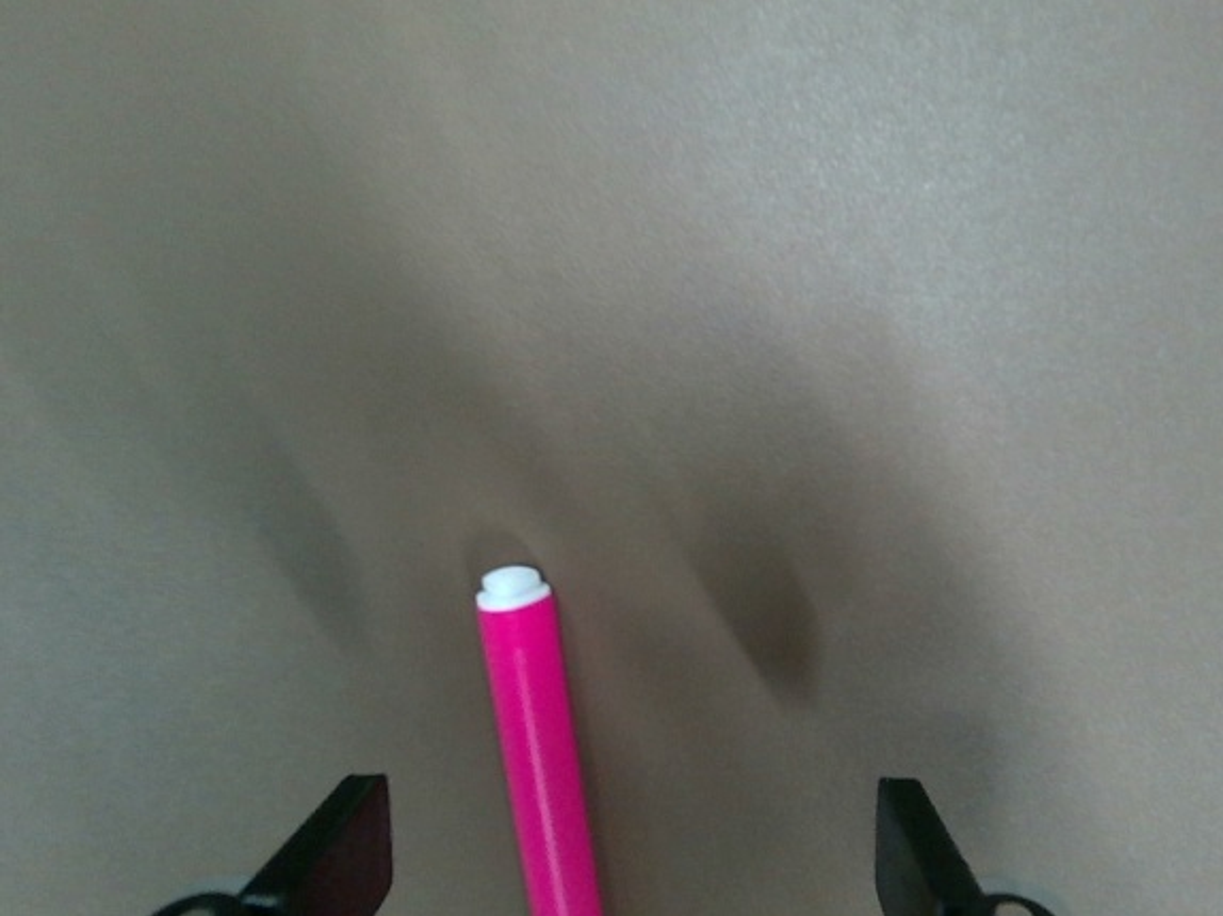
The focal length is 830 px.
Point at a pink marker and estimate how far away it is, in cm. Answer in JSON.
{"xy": [518, 618], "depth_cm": 16.4}
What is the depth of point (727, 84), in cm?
15.1
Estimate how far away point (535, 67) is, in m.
0.155
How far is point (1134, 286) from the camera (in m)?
0.147
